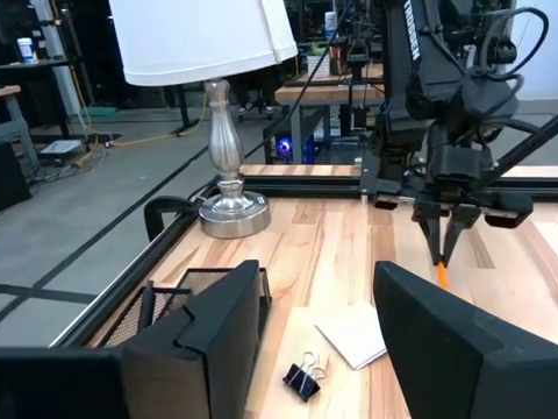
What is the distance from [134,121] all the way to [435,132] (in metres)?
5.883

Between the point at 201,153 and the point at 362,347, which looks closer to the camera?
the point at 362,347

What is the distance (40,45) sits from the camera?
12.877ft

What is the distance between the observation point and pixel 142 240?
2532mm

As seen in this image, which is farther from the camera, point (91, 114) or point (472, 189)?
point (91, 114)

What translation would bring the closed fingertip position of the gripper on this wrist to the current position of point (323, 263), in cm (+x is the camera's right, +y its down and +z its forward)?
(5.5, 6.1, 45.5)

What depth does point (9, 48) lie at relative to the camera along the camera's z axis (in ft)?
12.630

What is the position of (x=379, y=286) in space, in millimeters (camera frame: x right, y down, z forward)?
(27, 21, 100)

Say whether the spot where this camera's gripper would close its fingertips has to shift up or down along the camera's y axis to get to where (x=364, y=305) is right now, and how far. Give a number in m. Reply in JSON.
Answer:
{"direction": "down", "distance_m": 0.098}

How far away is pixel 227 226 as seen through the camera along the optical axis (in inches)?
25.83

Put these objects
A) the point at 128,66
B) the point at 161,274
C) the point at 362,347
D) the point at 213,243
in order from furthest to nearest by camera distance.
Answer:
the point at 213,243 > the point at 161,274 > the point at 128,66 > the point at 362,347

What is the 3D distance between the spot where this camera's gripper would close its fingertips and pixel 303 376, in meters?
0.289

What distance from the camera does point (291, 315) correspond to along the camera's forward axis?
45.9 cm

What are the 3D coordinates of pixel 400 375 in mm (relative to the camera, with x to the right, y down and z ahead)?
(29, 39, 87)

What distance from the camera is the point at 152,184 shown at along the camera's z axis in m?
3.488

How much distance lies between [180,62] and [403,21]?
0.345 metres

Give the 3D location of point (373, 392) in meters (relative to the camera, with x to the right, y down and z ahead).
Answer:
(0.090, 0.174, 0.352)

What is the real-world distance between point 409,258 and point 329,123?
9.709 feet

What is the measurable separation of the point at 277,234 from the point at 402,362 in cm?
57.5

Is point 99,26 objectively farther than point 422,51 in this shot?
Yes

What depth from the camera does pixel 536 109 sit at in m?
4.351

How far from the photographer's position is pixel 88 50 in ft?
16.998

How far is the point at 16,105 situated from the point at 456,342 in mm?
4431

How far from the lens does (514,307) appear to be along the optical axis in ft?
1.443

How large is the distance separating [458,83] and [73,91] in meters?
5.466

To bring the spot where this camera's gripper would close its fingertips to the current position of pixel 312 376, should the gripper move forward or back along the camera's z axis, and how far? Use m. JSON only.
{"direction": "forward", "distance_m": 0.266}

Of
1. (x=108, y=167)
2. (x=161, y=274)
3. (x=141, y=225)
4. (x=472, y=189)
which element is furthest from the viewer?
(x=108, y=167)
